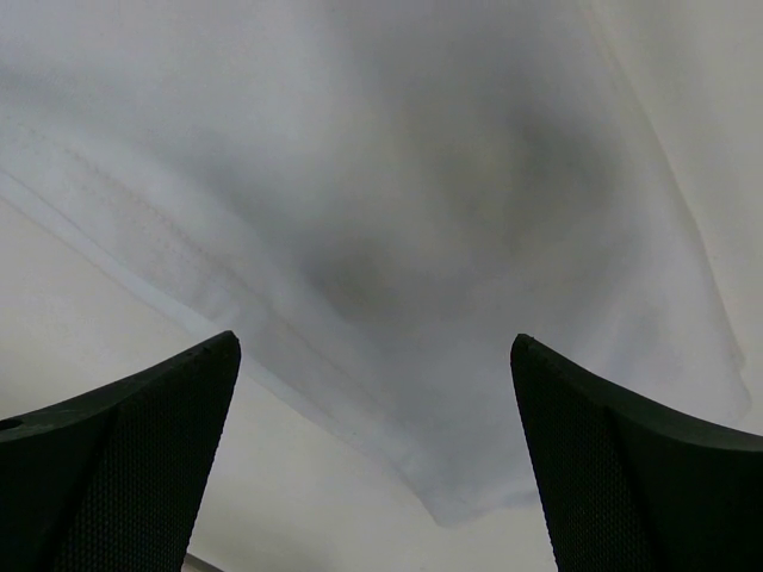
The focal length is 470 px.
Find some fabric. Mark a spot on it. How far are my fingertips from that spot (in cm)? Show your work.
Where the fingertips would meet: at (373, 342), depth ≈ 14.9 cm
Fabric: at (379, 190), depth ≈ 16.5 cm
Forward = object depth - fingertip depth = 16.5 - 14.9 = 1.6 cm
Right of the fingertips ≈ 0.1 cm
Down from the fingertips ≈ -5.2 cm
Total distance = √(forward² + right² + down²) = √(1.6² + 0.1² + (-5.2)²) = 5.4 cm
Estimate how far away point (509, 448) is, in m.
0.250
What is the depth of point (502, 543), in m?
0.309
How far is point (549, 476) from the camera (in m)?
0.112
